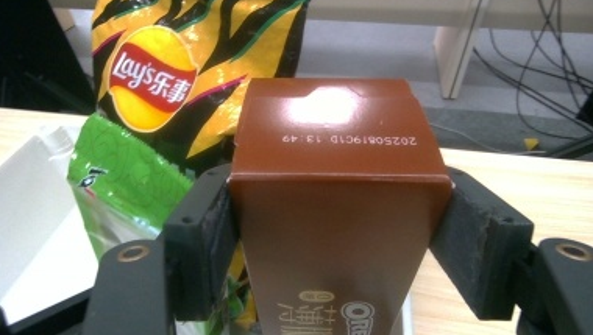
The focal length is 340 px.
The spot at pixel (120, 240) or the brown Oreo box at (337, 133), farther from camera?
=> The spot at pixel (120, 240).
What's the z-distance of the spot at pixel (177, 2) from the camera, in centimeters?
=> 17.2 cm.
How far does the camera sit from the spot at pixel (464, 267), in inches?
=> 2.9 in.
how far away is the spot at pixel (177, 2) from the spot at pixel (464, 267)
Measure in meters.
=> 0.175 m.
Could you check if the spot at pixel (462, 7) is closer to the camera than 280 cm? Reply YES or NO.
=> YES.
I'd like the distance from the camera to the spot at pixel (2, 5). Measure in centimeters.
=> 103.8 cm.
